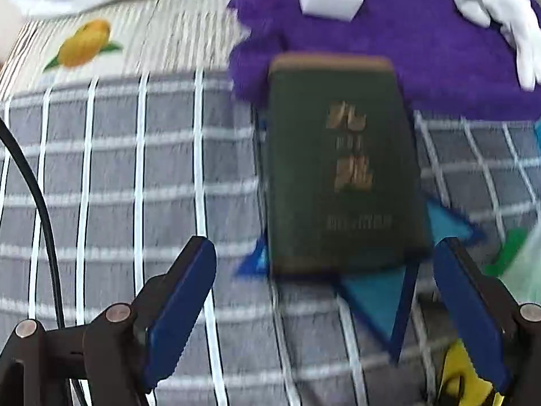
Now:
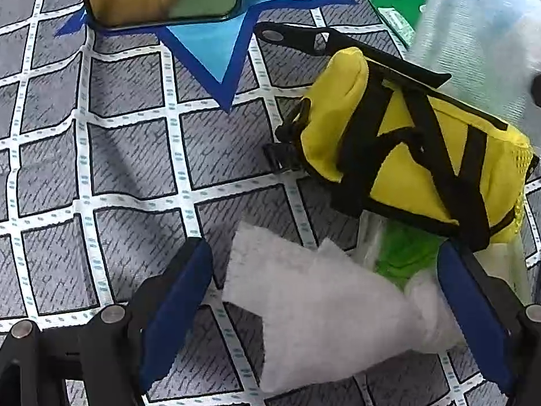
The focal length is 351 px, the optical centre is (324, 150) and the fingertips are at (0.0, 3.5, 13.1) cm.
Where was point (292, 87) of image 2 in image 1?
[441, 337]
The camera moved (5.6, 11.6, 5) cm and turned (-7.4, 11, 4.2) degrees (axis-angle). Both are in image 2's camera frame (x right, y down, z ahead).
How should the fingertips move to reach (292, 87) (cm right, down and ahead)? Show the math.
In image 1: (441, 337)
Lens distortion: too large to triangulate
Depth by eye ~ 15.9 cm
Right of the camera = (x - centre x) * depth / focal length = (292 - 324) * 15.9 / 351 = -1.4 cm
Down from the camera = (y - centre y) * depth / focal length = (87 - 150) * 15.9 / 351 = -2.9 cm
Offset = (right, down, depth) - fingertips = (-1.4, -2.9, 15.9) - (0.0, 3.5, 13.1) = (-1.4, -6.4, 2.8) cm
Is that point where the fingertips would close? no
